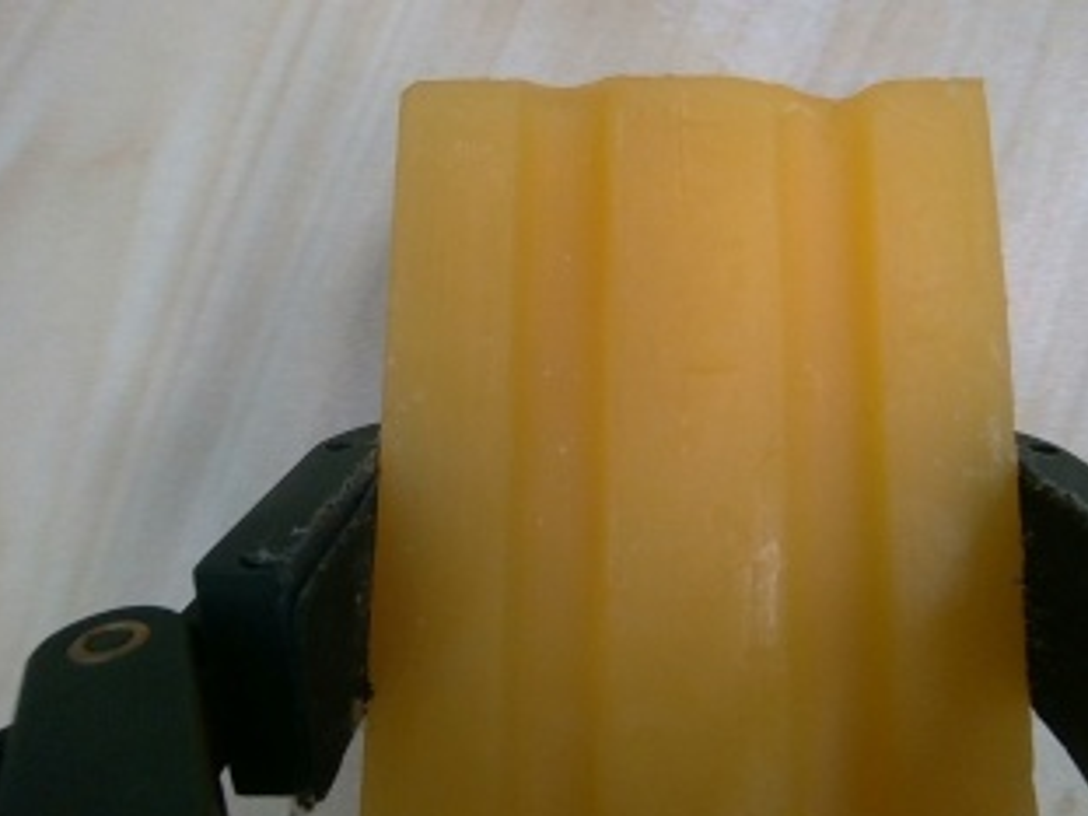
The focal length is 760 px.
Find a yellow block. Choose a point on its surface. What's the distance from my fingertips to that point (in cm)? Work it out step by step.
Where the fingertips would meet: at (677, 471), depth ~ 11.4 cm
Yellow block: at (697, 639), depth ~ 7.3 cm
Ahead = object depth - fingertip depth = 7.3 - 11.4 = -4.1 cm
Right of the fingertips ~ -0.1 cm
Down from the fingertips ~ 1.4 cm
Total distance = sqrt(ahead**2 + right**2 + down**2) = sqrt((-4.1)**2 + (-0.1)**2 + 1.4**2) = 4.3 cm
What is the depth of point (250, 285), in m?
0.125
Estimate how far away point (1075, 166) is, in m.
0.123
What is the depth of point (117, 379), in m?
0.123
